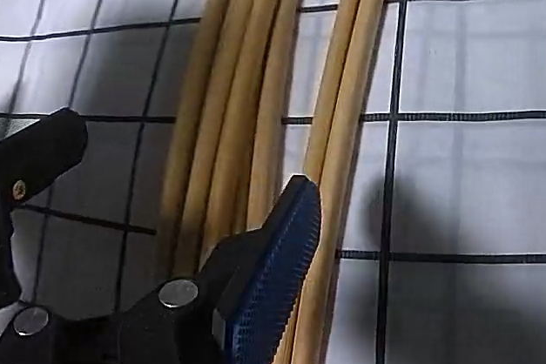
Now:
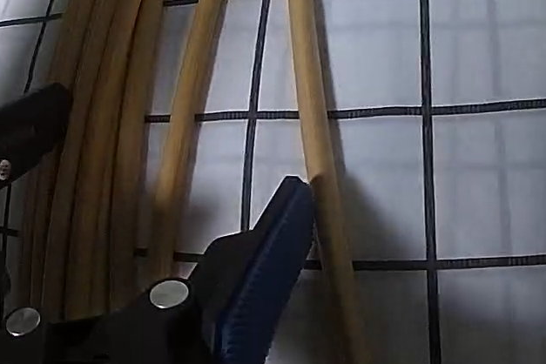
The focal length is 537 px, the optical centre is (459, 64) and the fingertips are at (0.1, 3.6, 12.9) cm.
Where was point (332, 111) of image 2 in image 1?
[472, 114]
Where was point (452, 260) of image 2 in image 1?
out of view
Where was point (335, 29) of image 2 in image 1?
[472, 37]
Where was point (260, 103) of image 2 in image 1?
[401, 105]
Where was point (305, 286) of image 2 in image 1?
[442, 279]
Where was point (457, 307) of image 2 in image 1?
out of view
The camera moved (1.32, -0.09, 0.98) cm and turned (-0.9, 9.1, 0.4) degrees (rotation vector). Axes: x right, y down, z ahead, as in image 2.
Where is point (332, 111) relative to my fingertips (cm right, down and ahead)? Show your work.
Same point in image 1: (472, 114)
Lens distortion: small
Corrected for the turn = (472, 114) rotated by (0.9, -9.1, -0.4) degrees = (387, 106)
Disparity in x = 387 - 332 = 55 px
Pixels from centre = 387 - 459 = -72 px
Depth = (focal length · move right - pixels from centre · move ahead) / disparity = (537 · 1.32 - (-72) · 0.98) / 55 = (708.84 - (-70.56)) / 55 = 779.4 / 55 = 14.2 cm
Right of the camera = (x - centre x) · depth / focal length = (332 - 459) · 14.2 / 537 = -3.4 cm
Down from the camera = (y - centre y) · depth / focal length = (111 - 64) · 14.2 / 537 = 1.2 cm
From the fingertips = (right, down, depth) - fingertips = (-3.4, 1.2, 14.2) - (0.1, 3.6, 12.9) = (-3.5, -2.4, 1.3) cm
Between the fingers? no
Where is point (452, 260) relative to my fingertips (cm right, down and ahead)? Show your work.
Same point in image 1: out of view, so can't triangulate
Depth by eye ≈ 12.0 cm
Right of the camera ≈ -0.2 cm
Down from the camera ≈ 4.6 cm
From the fingertips = (right, down, depth) - fingertips = (-0.2, 4.6, 12.0) - (0.1, 3.6, 12.9) = (-0.3, 1.0, -0.9) cm
Between the fingers? yes
